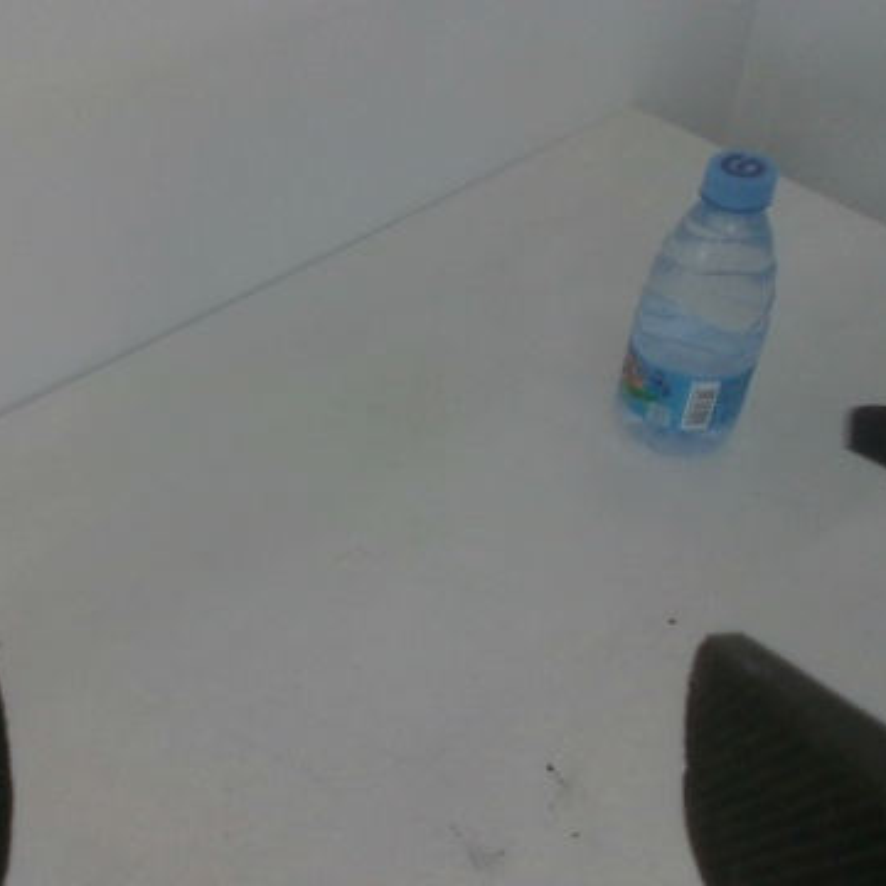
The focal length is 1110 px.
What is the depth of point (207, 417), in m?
0.66
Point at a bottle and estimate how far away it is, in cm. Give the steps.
Location: (700, 311)
Edge pixels: (664, 434), (756, 156)
Span in the image = sqrt((756 - 664)^2 + (434 - 156)^2) = 293 px
Actual span ≈ 15.0 cm
Depth = focal length * actual span / span in the image = 1110 * 15.0 / 293 = 56.8 cm
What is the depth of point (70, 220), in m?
0.61
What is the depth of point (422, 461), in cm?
62.3
